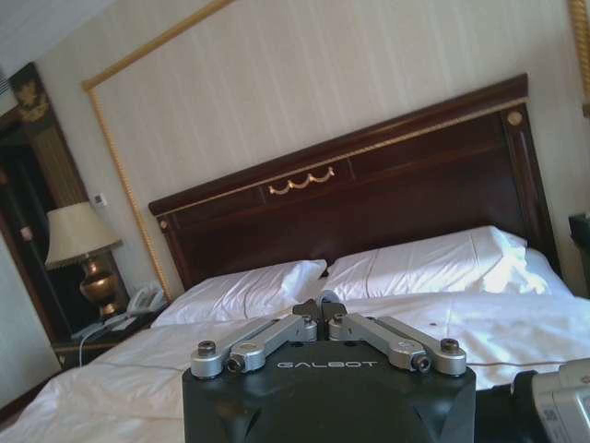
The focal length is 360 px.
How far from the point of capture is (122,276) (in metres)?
2.53

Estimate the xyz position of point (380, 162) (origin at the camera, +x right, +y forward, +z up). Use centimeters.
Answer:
(36.4, 158.8, 27.5)

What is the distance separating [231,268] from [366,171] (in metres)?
0.95

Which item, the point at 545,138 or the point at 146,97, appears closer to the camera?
the point at 545,138

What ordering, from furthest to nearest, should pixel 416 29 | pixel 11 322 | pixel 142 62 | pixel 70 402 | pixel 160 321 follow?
pixel 11 322
pixel 142 62
pixel 160 321
pixel 416 29
pixel 70 402

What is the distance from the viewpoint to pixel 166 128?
2055mm

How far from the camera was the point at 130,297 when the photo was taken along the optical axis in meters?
2.55

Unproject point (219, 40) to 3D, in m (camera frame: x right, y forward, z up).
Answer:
(-0.382, 1.792, 0.921)

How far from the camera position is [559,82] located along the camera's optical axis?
1.31m

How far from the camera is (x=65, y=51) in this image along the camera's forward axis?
7.197ft

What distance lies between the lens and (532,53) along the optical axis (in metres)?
1.32

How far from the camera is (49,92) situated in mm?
2342

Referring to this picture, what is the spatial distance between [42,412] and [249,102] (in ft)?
5.05

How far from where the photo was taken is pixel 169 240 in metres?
2.16

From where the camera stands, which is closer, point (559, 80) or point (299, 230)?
point (559, 80)

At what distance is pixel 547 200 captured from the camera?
4.605 feet

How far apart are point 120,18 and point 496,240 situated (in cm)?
217.2

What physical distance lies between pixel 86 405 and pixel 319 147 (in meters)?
1.34

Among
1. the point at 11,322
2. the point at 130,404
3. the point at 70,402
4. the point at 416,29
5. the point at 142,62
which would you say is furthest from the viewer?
the point at 11,322

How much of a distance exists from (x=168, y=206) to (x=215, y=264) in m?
0.43

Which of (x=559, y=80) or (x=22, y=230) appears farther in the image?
(x=22, y=230)

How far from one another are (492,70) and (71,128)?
2424 millimetres

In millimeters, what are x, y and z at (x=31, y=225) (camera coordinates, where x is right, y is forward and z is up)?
(-2273, 3086, 2)
